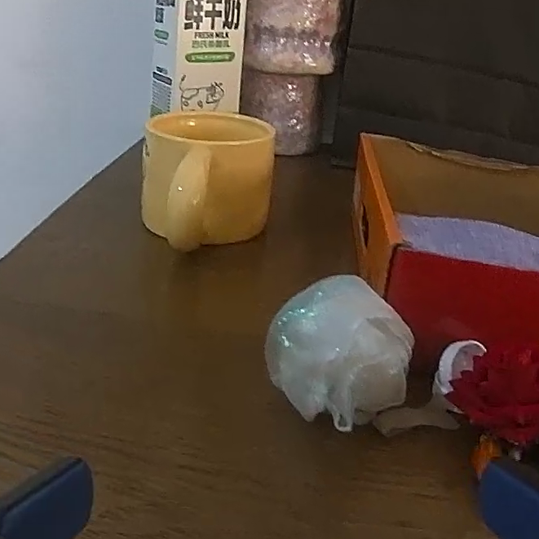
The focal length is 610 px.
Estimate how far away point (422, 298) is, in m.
0.29
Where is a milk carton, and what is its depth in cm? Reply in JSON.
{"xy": [200, 22], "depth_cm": 52.9}
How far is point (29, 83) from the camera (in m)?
0.75
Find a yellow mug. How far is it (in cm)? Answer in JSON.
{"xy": [208, 189], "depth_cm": 40.5}
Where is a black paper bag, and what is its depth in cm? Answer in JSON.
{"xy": [473, 30], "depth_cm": 56.2}
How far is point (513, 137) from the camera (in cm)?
60.8
